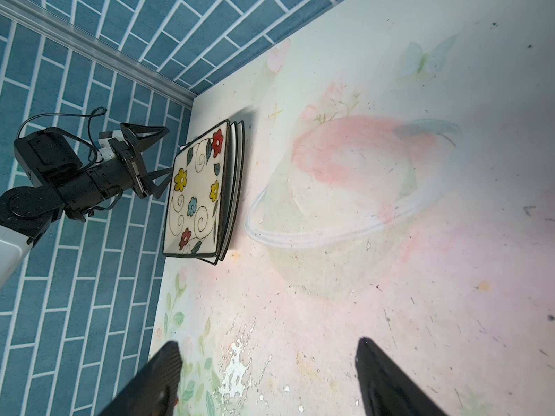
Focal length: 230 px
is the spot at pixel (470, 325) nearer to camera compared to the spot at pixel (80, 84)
yes
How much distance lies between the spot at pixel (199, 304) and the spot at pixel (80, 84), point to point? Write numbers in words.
fifty-one centimetres
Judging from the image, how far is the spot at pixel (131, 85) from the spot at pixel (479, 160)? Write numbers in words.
sixty-eight centimetres
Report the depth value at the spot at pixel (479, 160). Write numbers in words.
nineteen centimetres
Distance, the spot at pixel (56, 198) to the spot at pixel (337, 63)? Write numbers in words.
forty-three centimetres
